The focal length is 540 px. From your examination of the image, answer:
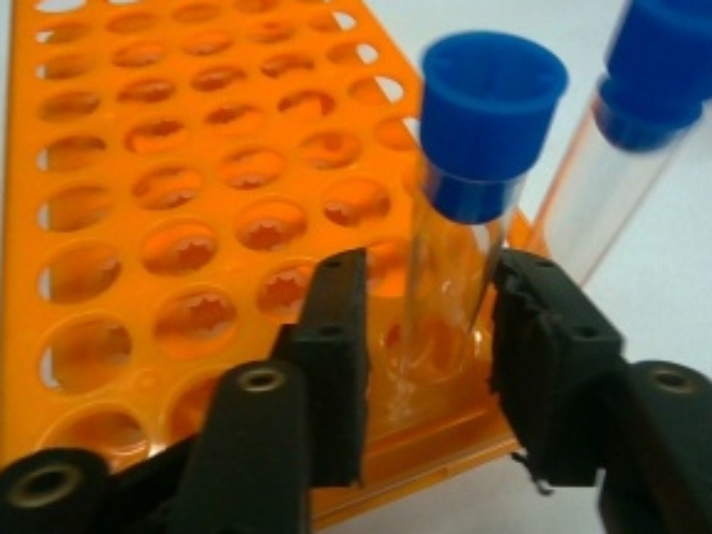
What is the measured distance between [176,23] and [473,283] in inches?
6.76

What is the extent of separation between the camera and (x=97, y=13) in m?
0.20

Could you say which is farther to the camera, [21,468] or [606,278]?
[606,278]

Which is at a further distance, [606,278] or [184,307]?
[606,278]

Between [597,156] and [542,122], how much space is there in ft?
0.10

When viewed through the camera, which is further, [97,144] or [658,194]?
[658,194]

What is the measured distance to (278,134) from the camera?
15.9 centimetres

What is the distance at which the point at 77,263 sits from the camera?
0.13m

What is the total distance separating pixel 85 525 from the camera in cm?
5.1

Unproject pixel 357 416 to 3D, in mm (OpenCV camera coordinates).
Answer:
(0, 21, 76)

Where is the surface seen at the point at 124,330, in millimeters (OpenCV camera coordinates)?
(-50, 14, 119)

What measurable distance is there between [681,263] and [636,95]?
0.490ft

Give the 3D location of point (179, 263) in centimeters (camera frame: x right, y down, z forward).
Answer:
(-4.3, -0.1, 13.3)

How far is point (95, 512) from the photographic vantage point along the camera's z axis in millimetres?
53

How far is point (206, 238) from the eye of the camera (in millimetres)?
137

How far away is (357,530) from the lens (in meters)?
0.14

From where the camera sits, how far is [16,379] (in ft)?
0.36

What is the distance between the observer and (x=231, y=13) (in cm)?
20.3

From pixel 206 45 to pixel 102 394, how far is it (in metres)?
0.13

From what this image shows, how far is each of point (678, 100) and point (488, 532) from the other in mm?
114

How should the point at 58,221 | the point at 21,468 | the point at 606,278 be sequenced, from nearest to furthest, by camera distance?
the point at 21,468
the point at 58,221
the point at 606,278

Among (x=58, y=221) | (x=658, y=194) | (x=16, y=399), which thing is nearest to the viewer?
(x=16, y=399)

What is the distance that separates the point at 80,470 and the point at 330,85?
0.466 feet
